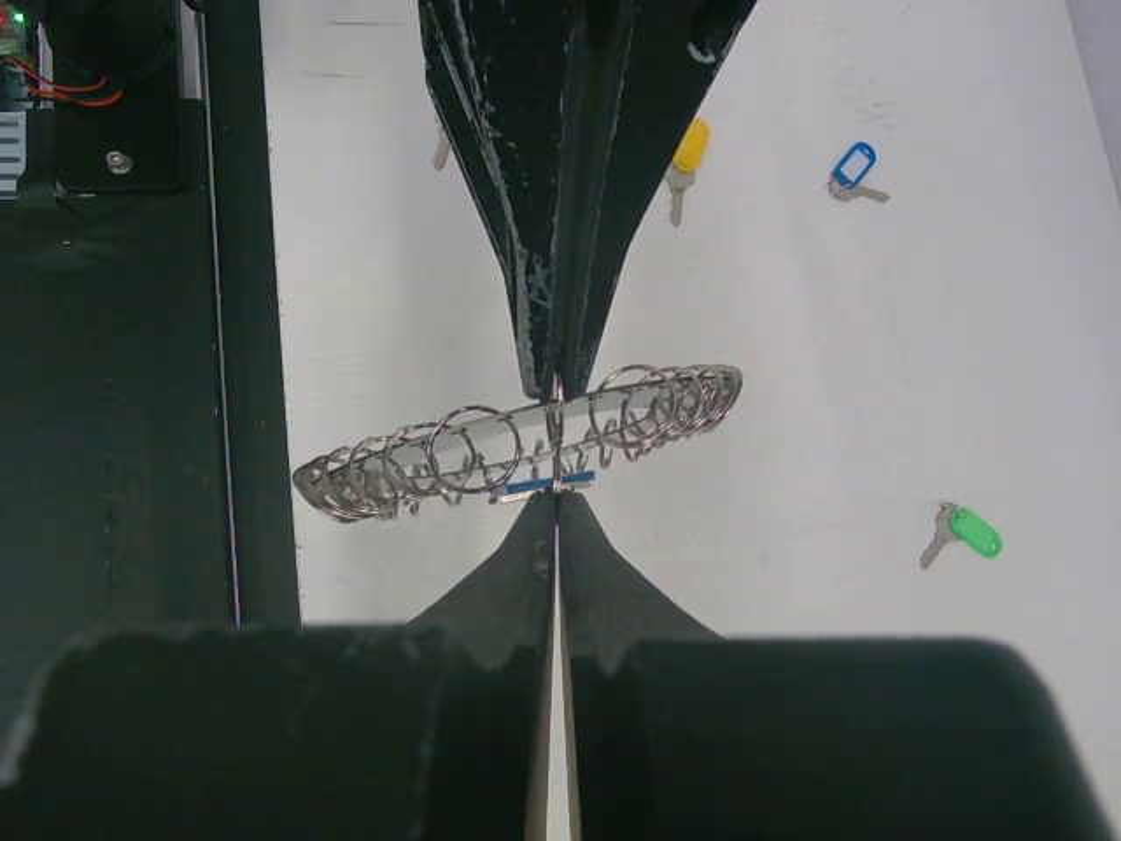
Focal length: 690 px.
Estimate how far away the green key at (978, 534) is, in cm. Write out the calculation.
True size ≈ 4.6 cm
Edge pixels: (951, 514), (999, 550)
Apparent size = √((999 − 951)² + (550 − 514)²) = 60 px
Distance from the camera = focal length × true size / apparent size = 690 × 4.6 / 60 = 52.9 cm
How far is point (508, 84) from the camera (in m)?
0.102
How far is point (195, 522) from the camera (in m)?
0.394
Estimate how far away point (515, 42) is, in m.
0.098
